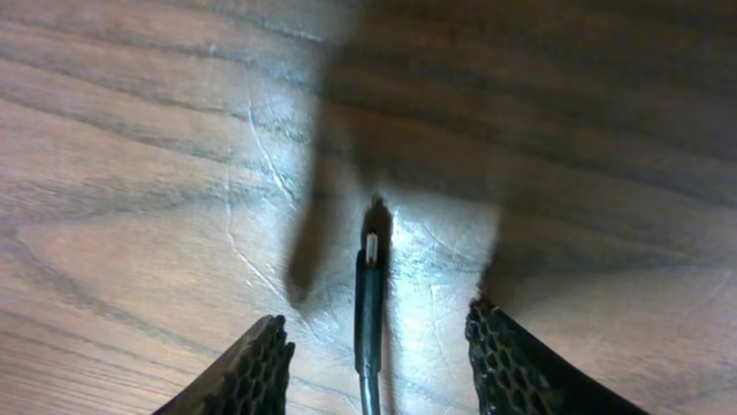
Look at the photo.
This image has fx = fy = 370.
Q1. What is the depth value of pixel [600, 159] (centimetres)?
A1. around 7.0 cm

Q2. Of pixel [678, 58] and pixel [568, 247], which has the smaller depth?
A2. pixel [678, 58]

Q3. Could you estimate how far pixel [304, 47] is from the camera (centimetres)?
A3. around 6.8 cm

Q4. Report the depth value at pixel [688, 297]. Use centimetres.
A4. around 8.2 cm

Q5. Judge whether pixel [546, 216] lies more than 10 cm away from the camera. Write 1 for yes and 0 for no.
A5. 0

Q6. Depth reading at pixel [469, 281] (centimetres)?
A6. around 9.0 cm

